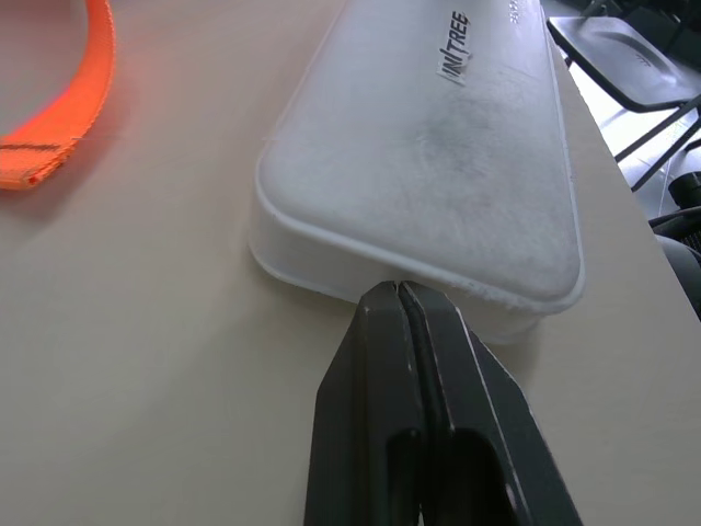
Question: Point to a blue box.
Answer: not in this picture

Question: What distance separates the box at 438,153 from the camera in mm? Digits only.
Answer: 116

